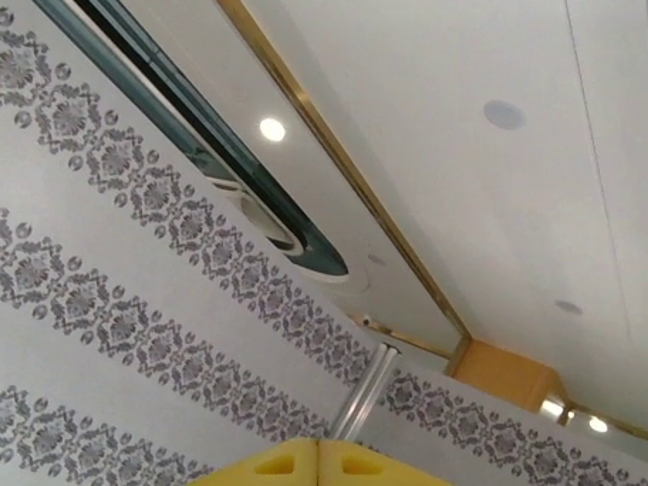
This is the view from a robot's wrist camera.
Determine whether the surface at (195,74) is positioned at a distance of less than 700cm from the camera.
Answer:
Yep.
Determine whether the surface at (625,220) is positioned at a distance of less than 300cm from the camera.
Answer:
Yep.
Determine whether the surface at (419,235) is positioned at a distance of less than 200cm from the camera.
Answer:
Nope.
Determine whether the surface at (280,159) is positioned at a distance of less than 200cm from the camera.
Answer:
Nope.
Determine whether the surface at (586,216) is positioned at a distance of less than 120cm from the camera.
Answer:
Nope.
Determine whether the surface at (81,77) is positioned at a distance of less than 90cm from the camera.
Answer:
Yep.
